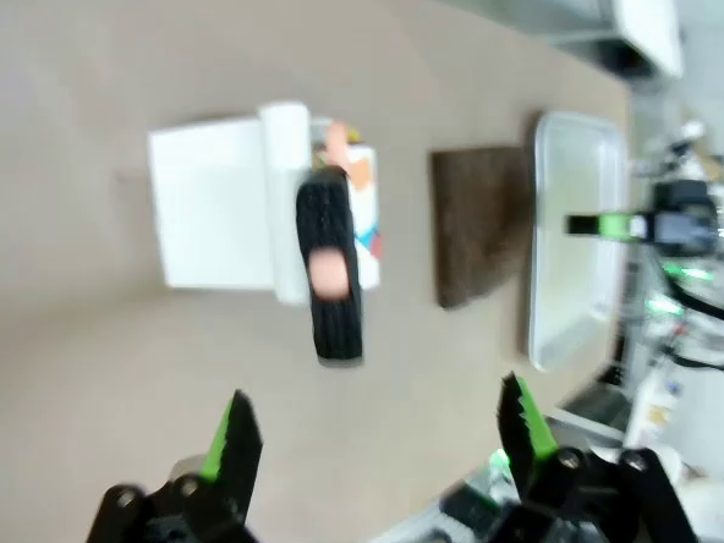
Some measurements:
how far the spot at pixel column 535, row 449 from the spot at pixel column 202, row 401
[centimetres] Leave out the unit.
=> 27.5
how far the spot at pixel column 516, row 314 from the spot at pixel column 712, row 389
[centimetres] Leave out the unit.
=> 329.8
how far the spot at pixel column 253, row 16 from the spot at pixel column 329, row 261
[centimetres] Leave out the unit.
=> 22.3
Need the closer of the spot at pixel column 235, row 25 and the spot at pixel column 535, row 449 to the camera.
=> spot at pixel column 535, row 449
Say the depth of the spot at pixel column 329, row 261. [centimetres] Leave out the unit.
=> 17.7
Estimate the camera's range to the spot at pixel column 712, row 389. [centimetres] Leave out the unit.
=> 256.2
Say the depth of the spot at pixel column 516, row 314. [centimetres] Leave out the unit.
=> 57.0
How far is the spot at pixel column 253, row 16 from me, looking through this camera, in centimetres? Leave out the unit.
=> 28.3
